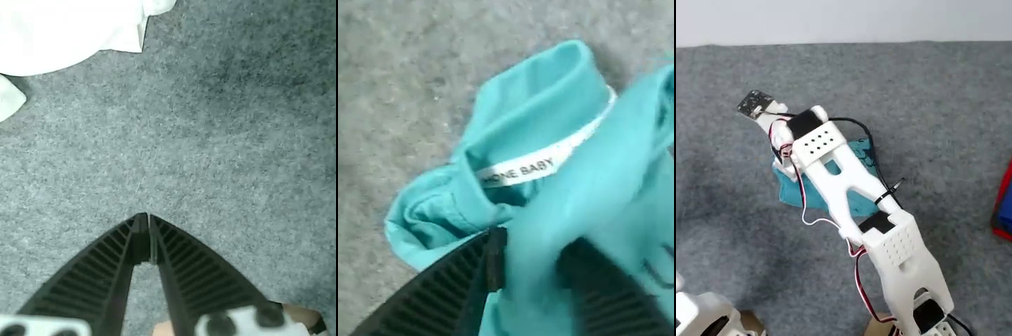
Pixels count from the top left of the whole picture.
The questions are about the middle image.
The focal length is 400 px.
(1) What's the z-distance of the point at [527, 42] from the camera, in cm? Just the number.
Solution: 15.5
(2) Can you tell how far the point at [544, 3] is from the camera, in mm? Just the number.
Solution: 152
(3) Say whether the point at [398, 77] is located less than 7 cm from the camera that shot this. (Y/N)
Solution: N
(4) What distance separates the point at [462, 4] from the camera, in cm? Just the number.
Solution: 15.3
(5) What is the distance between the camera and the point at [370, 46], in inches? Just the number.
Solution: 6.1
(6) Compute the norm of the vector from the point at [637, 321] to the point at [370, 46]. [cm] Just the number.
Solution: 13.1
